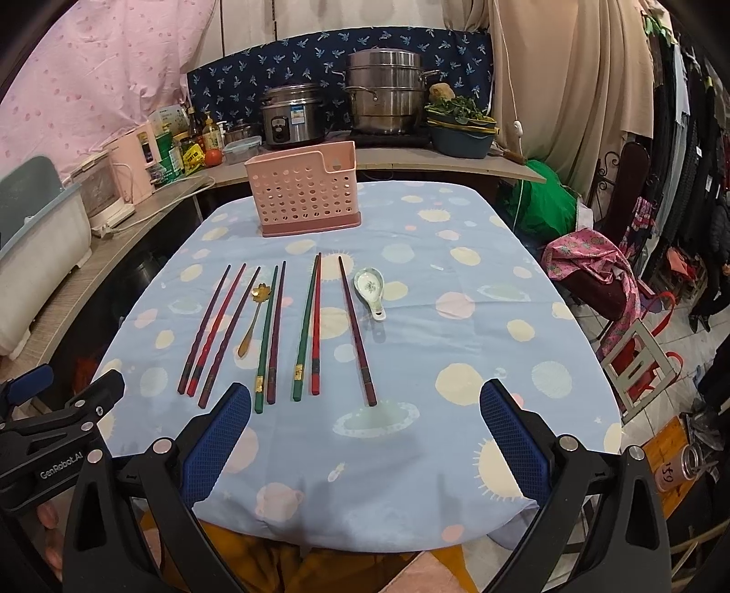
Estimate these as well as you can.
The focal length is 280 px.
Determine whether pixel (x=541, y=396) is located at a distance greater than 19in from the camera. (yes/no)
No
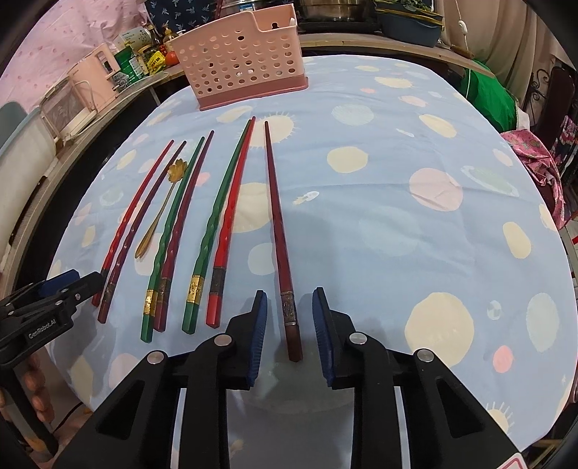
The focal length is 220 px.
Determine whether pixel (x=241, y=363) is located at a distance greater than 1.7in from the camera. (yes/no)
Yes
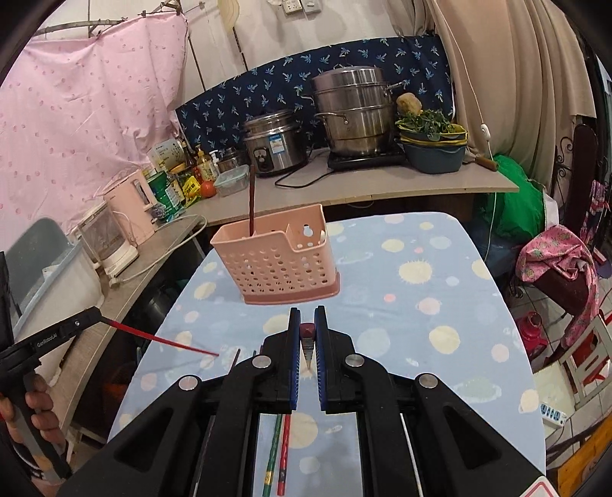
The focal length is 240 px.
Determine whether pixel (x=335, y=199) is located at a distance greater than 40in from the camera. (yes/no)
No
